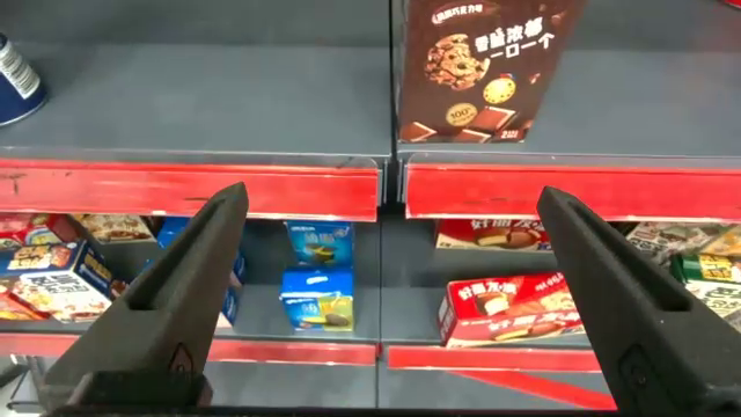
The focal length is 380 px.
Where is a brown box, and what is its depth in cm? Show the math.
Position in the image: (482, 46)
Endpoints: (403, 71), (552, 71)
Size in pixels = 552 - 403 = 149 px
True size ≈ 8.5 cm
Distance = focal length · true size / size in pixels = 380 · 8.5 / 149 = 21.7 cm
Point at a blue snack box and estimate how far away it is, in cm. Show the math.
Position in the image: (317, 287)
Endpoints: (280, 299), (352, 299)
Size in pixels = 352 - 280 = 72 px
True size ≈ 9.5 cm
Distance = focal length · true size / size in pixels = 380 · 9.5 / 72 = 50.1 cm
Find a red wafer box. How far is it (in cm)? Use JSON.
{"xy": [518, 307], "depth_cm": 49.3}
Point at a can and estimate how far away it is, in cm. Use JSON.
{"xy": [21, 87], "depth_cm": 28.1}
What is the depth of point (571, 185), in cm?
25.7
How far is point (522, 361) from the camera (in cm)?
57.0
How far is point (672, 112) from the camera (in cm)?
27.7
